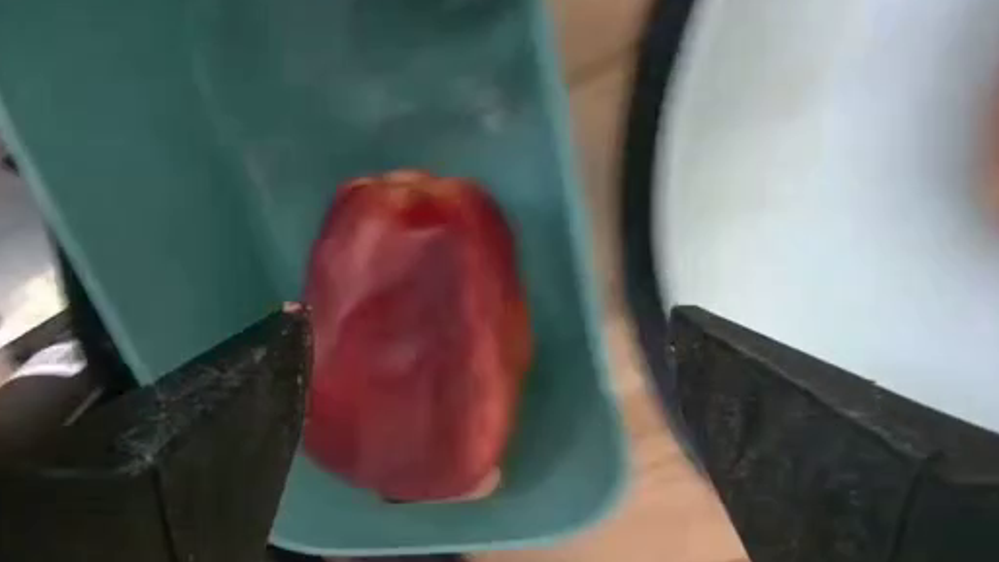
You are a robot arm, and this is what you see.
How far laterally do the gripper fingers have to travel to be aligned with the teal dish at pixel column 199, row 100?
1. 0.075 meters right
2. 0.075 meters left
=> 2. 0.075 meters left
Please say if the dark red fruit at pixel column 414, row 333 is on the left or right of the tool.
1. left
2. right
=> 1. left
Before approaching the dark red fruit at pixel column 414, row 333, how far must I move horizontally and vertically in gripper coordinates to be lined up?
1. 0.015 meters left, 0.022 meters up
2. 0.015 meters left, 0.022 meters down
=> 2. 0.015 meters left, 0.022 meters down
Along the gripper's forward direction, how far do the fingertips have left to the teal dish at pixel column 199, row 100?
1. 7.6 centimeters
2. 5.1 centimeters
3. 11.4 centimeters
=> 1. 7.6 centimeters
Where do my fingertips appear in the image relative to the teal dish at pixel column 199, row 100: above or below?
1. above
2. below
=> 2. below
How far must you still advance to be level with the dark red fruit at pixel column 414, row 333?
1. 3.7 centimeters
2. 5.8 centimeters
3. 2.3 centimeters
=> 1. 3.7 centimeters
